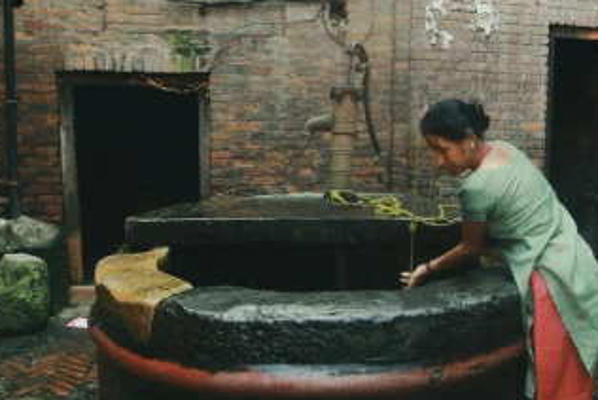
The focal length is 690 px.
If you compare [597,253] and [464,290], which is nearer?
[464,290]

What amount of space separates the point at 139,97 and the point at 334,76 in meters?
3.84

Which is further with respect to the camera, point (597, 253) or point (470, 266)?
point (597, 253)

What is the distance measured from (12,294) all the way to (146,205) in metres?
4.18

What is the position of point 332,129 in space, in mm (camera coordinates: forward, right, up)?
(5094, 270, 509)

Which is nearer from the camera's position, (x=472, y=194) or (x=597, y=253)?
(x=472, y=194)

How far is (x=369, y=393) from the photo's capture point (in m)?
2.51

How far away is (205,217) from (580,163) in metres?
6.88

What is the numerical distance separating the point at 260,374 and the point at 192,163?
798 cm

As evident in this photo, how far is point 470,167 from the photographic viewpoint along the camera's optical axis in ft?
10.1

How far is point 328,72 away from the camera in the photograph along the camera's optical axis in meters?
7.28

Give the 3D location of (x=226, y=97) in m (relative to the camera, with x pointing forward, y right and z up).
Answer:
(7.26, -0.70, 1.04)

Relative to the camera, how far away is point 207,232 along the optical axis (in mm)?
3774

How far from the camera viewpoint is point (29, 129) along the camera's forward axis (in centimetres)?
724

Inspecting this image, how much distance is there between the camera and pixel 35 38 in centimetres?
715

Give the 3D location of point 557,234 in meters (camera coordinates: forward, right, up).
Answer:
(2.88, 1.14, -0.15)

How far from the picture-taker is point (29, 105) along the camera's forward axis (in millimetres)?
7207

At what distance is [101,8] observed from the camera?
7143mm

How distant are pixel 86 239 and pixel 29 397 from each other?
17.6ft

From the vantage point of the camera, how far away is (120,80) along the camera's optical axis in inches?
289

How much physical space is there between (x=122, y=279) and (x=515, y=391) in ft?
5.86

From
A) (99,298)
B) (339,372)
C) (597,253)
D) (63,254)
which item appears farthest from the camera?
(597,253)

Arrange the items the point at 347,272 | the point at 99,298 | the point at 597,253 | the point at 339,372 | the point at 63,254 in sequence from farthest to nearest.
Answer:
1. the point at 597,253
2. the point at 63,254
3. the point at 347,272
4. the point at 99,298
5. the point at 339,372
